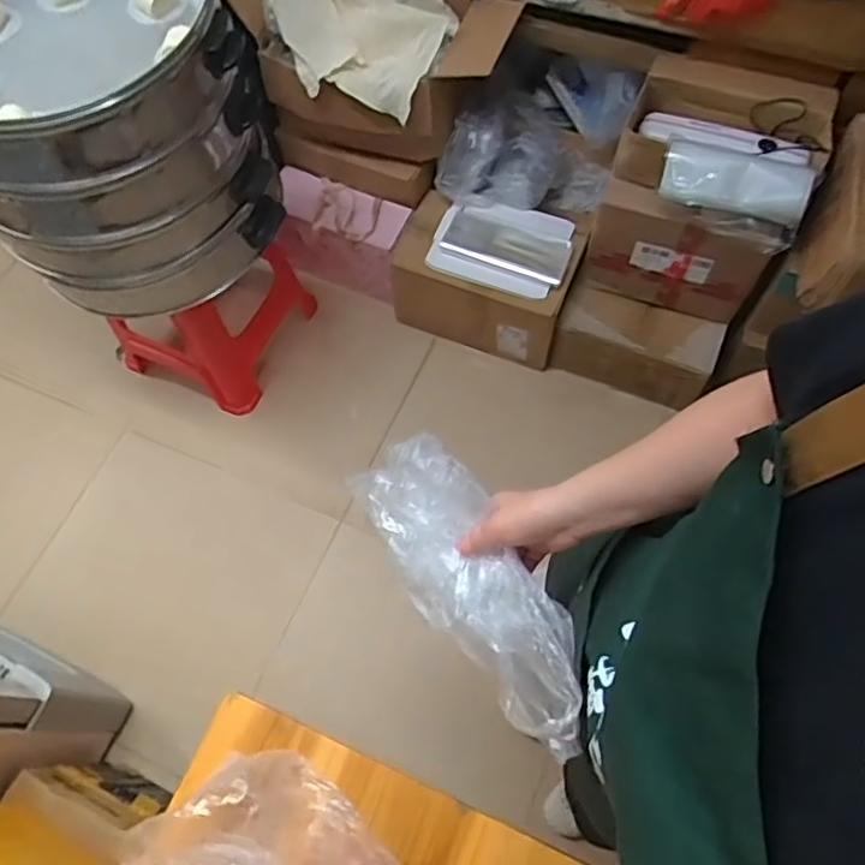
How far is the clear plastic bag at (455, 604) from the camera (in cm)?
63.0
